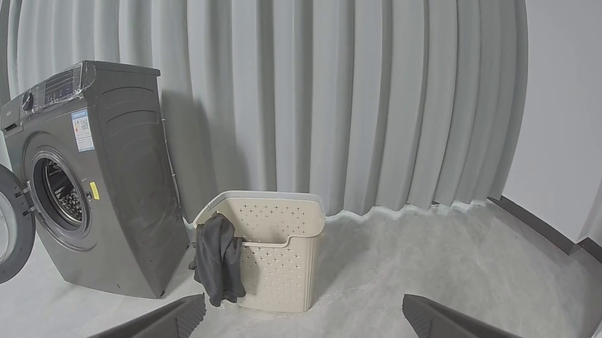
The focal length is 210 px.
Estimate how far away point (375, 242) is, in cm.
105.1
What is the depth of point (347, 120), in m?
1.059
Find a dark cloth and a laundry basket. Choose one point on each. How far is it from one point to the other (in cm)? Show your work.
Dark cloth: pixel (218, 250), depth ≈ 52.3 cm
Laundry basket: pixel (280, 226), depth ≈ 81.8 cm
Gap in the image plane ≈ 14.0 cm
Depth gap = 81.8 − 52.3 = 29.5 cm
Distance = √(gap in the image plane² + depth gap²) = √(14.0² + 29.5²) = 32.7 cm
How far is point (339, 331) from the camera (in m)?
0.618
